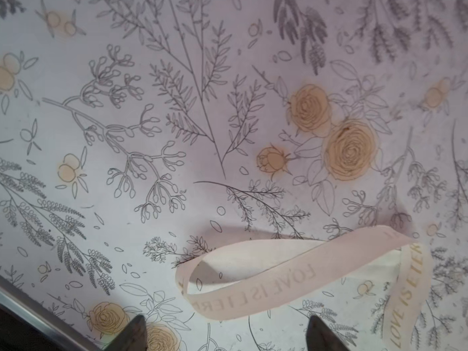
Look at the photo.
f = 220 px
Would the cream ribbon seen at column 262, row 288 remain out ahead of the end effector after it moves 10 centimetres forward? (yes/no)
No.

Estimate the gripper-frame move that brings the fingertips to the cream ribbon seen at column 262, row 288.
Right 2.8 centimetres, down 4.2 centimetres, forward 5.9 centimetres.

